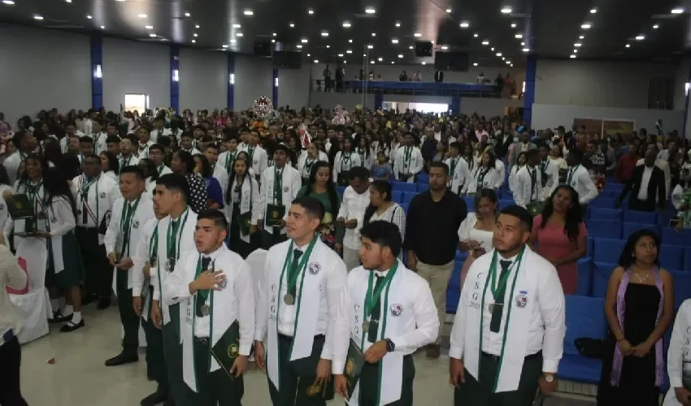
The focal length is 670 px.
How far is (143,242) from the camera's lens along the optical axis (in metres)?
5.08

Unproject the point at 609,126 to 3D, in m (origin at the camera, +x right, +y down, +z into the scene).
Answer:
(10.25, -2.98, 25.89)

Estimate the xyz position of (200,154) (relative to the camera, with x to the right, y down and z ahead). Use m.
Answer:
(-1.78, -0.59, 8.18)

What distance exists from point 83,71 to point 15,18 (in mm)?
5150

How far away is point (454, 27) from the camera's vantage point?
1914 cm

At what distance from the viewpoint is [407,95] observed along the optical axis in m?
38.4

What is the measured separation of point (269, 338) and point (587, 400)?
3.07 meters

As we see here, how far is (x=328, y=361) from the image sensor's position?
12.4 ft

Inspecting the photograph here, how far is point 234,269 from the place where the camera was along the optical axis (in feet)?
13.3

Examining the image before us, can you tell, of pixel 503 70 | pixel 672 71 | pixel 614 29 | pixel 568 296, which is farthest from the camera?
pixel 503 70

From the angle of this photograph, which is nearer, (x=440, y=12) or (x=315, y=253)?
(x=315, y=253)

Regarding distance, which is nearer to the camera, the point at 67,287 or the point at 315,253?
the point at 315,253

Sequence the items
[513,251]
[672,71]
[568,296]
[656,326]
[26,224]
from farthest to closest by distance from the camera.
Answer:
1. [672,71]
2. [26,224]
3. [568,296]
4. [656,326]
5. [513,251]

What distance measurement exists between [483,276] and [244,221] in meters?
5.28

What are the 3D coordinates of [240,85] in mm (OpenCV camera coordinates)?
(-5843, -6520, 37000)

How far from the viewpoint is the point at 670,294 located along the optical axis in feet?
14.7

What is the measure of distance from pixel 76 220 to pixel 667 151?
13866 millimetres

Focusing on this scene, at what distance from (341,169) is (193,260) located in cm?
815

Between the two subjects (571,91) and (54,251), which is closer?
(54,251)

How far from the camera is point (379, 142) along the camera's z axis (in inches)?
628

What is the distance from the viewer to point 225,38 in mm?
25391

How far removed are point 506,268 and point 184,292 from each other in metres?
1.91

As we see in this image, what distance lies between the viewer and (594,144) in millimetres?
15672
